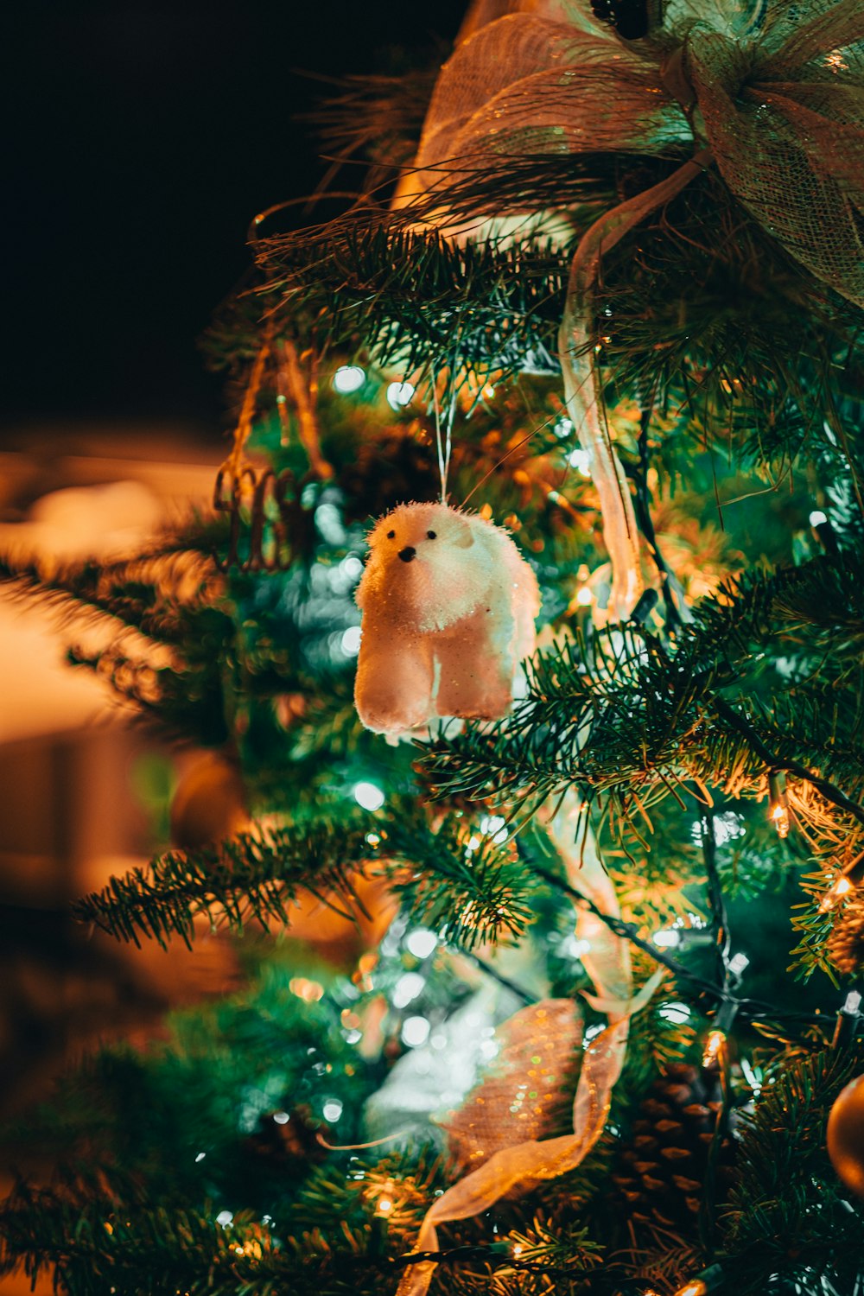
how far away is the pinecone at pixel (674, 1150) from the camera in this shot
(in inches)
18.3 in
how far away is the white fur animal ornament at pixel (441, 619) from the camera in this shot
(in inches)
17.2 in
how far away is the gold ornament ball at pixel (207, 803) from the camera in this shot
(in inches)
25.5 in
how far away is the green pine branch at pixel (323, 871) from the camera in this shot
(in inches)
19.9 in
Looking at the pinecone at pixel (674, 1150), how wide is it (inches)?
1.6 in
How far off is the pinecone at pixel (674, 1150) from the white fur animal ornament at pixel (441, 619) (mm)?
230 mm
